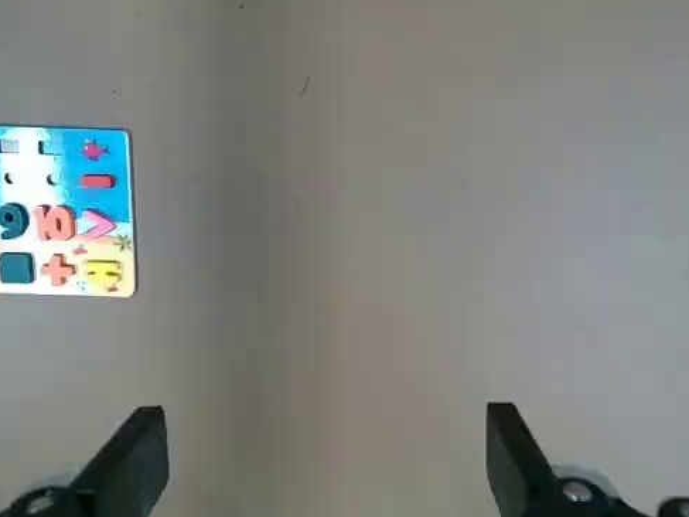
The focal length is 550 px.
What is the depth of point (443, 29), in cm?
53.7
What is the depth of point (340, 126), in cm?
55.7
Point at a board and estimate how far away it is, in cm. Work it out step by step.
Position in the image: (17, 208)
Opposite edges: (18, 292), (23, 126)
Size in the image = √((23 − 18)² + (292 − 126)²) = 166 px
Physical size ≈ 17.9 cm
Depth = focal length × physical size / size in the image = 550 × 17.9 / 166 = 59.3 cm
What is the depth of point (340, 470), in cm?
62.3
